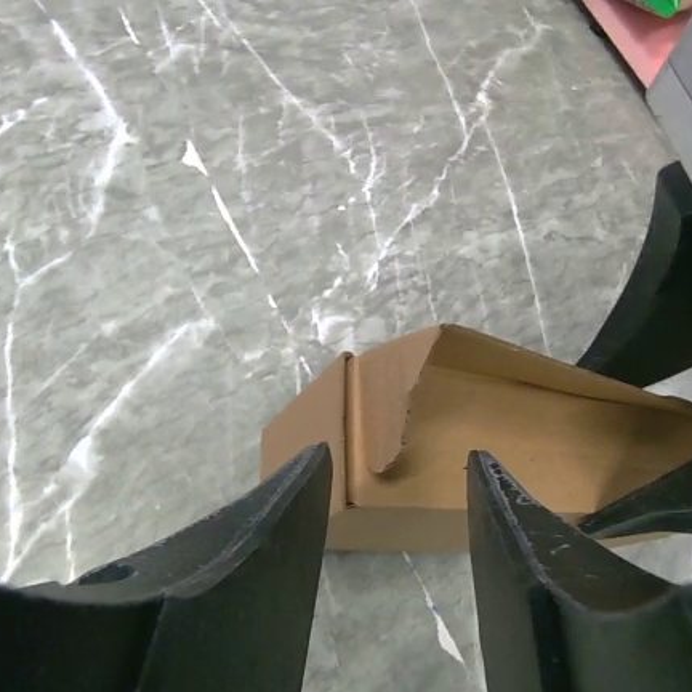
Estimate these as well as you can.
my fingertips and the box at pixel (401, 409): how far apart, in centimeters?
2.8cm
